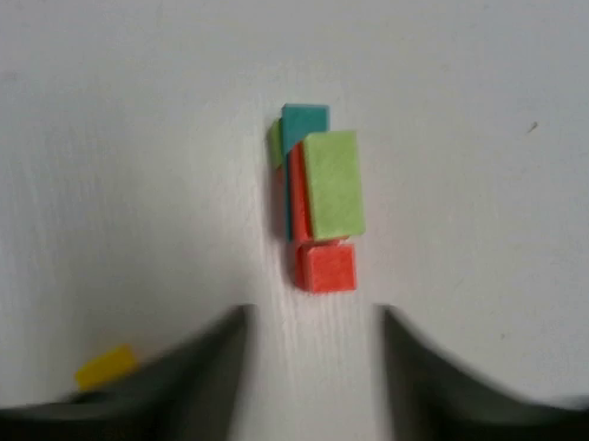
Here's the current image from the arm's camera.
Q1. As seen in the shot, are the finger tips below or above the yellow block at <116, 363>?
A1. In the shot, the finger tips are above the yellow block at <116, 363>.

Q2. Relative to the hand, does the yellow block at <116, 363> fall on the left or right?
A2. Easy: left.

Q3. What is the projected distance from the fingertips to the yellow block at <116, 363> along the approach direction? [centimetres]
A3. About 3.9 centimetres along the axis.

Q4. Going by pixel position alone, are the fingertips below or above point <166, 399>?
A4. The fingertips appear above point <166, 399> in the picture.

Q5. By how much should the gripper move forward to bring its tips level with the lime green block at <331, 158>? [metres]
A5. 0.094 metres in the pointing direction.

